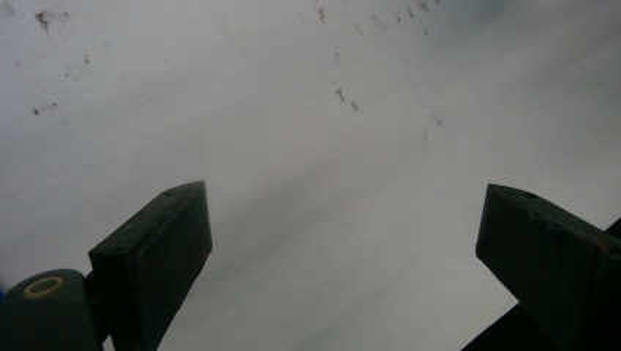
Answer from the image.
How far away does point (214, 69) sit from the point where this was shot (millimetres)? Answer in a sentence. -> The distance from the camera to point (214, 69) comes out to 160 mm.
Tell me the distance between point (399, 218) and point (513, 326). Answer in millimetres. Answer in a sentence. -> The direct distance between point (399, 218) and point (513, 326) works out to 102 mm.
Work out how far point (513, 326) is from the camera's viewpoint. Answer in millimetres. Answer in a sentence. -> From the viewpoint of this photo, point (513, 326) is 192 mm away.
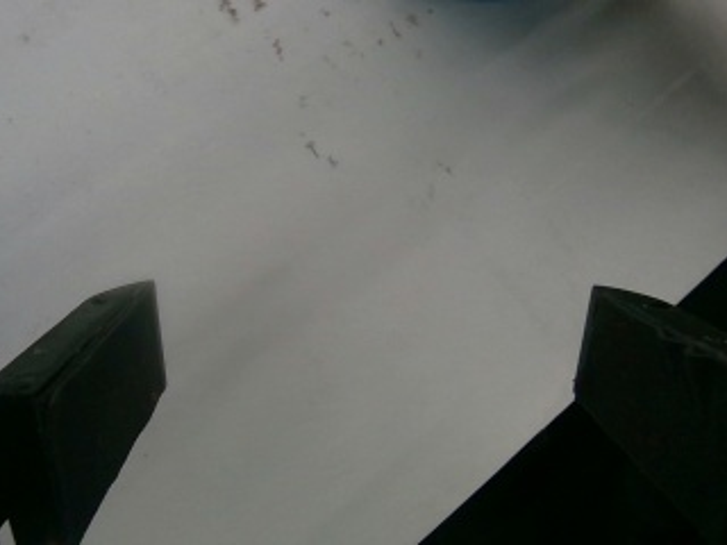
How far away does point (255, 66) sit from the point where this was shot (millimetres)? Answer in a sentence. -> The distance from the camera to point (255, 66) comes out to 202 mm.
Tell me the distance between point (255, 66) and point (328, 448). Answer in millimetres. Answer in a sentence. -> The direct distance between point (255, 66) and point (328, 448) works out to 163 mm.
Work out how far point (328, 448) is from the camera's viewpoint. Answer in millimetres. Answer in a sentence. -> From the viewpoint of this photo, point (328, 448) is 204 mm away.
